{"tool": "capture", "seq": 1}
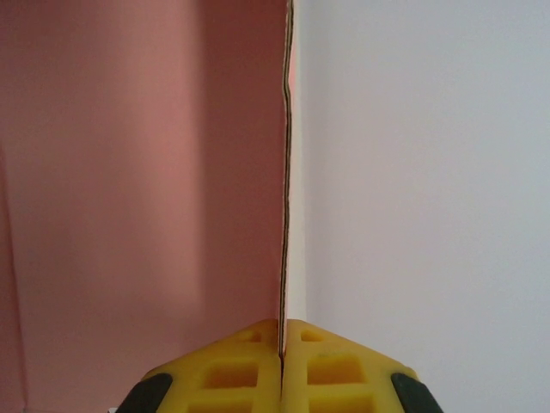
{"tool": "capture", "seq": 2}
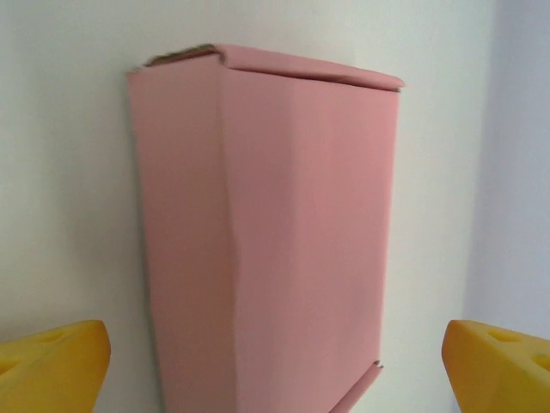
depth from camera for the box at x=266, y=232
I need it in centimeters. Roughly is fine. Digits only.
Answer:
10
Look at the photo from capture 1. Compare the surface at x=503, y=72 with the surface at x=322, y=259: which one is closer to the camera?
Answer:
surface at x=503, y=72
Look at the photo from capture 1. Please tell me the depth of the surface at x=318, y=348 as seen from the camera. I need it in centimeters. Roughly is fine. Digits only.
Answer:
7
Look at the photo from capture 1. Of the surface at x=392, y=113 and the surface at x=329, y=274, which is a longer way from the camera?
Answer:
surface at x=329, y=274
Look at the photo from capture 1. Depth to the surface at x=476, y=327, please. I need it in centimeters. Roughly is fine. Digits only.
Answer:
51
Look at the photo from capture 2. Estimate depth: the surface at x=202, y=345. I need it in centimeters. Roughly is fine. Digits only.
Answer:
10
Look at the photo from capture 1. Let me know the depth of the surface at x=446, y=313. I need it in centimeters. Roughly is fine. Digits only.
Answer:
53
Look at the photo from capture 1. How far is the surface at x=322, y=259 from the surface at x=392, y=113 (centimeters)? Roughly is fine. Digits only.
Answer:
26
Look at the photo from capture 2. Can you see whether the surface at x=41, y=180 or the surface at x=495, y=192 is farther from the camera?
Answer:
surface at x=495, y=192
